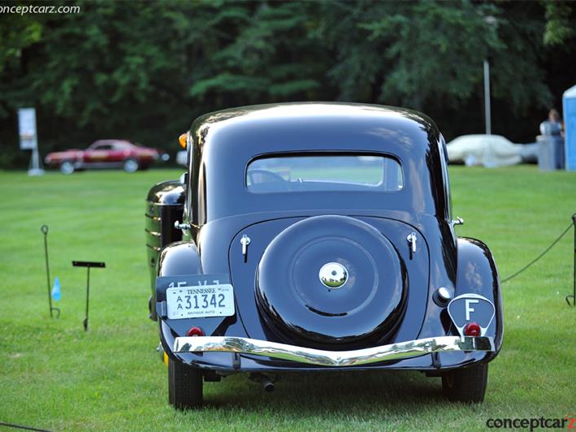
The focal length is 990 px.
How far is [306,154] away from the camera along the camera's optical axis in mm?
6499

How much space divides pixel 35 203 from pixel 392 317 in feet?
66.9

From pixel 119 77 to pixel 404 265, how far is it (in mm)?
43461

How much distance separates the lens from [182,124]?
5069cm

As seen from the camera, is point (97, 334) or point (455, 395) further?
point (97, 334)

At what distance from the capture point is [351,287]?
5.59 m

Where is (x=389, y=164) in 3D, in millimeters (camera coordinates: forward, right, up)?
(6703, 688, 349)

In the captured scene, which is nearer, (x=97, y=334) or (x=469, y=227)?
(x=97, y=334)

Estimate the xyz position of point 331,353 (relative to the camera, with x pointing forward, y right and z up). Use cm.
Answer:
(547, 24, -76)

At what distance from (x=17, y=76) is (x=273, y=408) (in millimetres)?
48290

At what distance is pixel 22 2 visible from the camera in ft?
77.5

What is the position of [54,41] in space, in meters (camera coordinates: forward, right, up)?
(48.11, -11.28, 8.47)

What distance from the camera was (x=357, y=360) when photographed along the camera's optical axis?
542 centimetres

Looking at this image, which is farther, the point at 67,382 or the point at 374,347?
the point at 67,382

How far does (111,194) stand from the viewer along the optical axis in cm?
2639

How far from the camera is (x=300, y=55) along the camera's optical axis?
50964mm

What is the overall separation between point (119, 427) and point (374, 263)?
1757mm

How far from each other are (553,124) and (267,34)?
23103mm

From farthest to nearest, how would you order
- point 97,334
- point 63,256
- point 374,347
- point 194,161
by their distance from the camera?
point 63,256 → point 97,334 → point 194,161 → point 374,347

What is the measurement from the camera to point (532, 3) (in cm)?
4272

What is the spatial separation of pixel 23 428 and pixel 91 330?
355 centimetres

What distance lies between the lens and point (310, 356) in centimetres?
544

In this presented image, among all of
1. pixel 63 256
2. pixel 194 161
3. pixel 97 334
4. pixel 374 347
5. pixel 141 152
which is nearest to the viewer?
pixel 374 347
